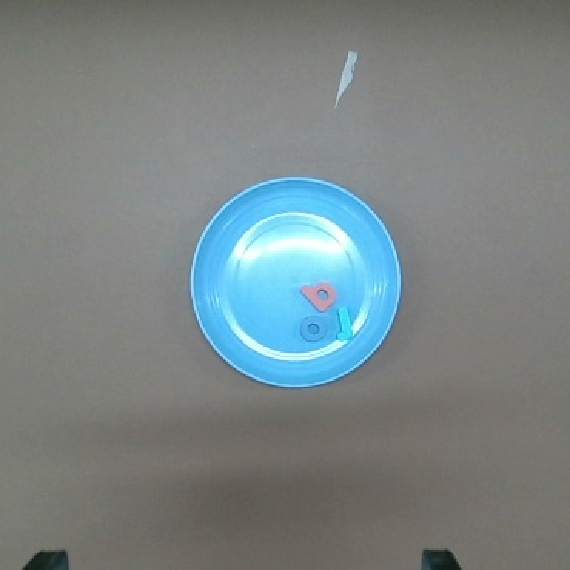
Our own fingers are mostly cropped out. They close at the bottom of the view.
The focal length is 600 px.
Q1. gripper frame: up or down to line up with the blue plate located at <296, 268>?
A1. In the end effector's frame, the vertical direction toward the blue plate located at <296, 268> is up.

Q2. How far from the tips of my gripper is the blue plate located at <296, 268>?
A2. About 17 inches from the blue plate located at <296, 268>.

